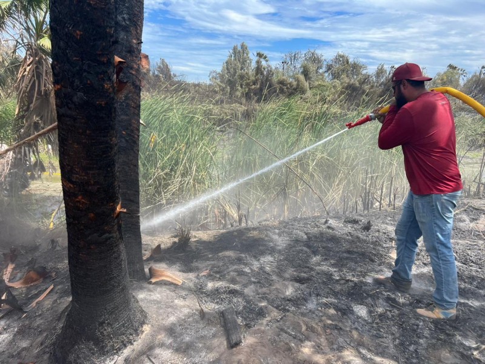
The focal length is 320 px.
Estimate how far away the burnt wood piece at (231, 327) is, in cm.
240.6
